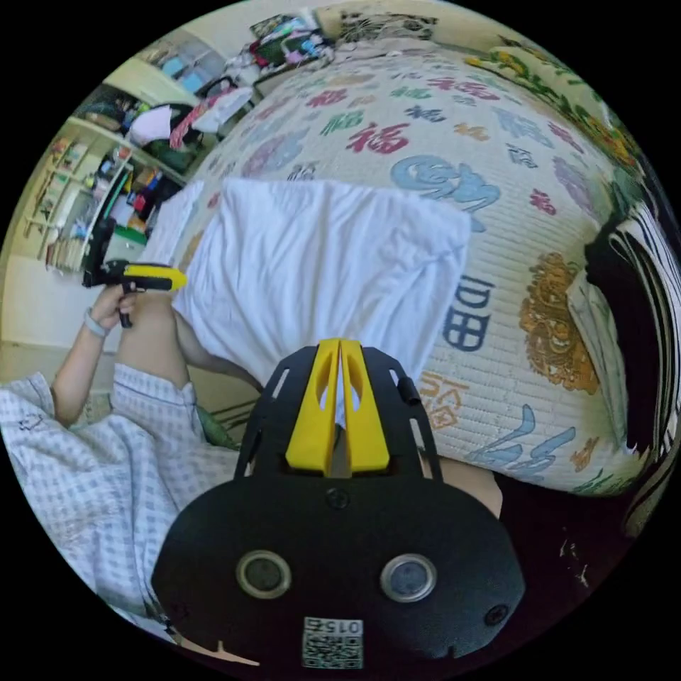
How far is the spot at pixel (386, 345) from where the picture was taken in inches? about 8.9 inches
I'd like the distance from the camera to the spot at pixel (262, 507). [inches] about 1.6 inches
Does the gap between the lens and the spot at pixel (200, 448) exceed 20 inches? nope
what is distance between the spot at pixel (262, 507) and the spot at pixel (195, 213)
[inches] about 28.0 inches
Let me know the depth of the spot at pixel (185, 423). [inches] about 11.6 inches
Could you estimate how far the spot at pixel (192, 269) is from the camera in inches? about 15.3 inches
